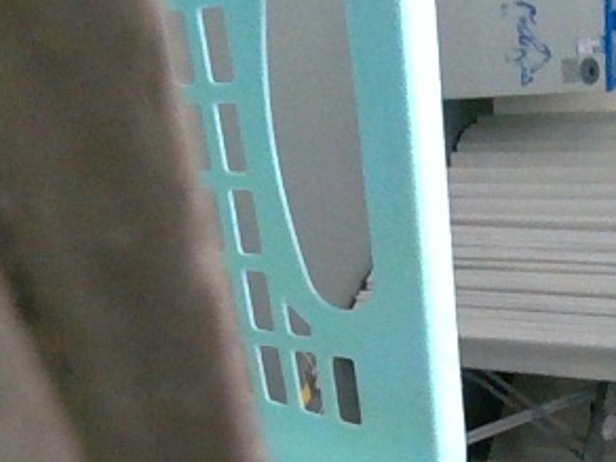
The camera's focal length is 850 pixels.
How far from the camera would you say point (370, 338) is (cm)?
27 cm
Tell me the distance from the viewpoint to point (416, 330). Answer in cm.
26 cm
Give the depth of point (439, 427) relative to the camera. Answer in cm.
26 cm
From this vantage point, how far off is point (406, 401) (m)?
0.26 m
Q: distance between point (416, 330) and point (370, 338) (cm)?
2 cm
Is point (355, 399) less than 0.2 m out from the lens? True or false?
false
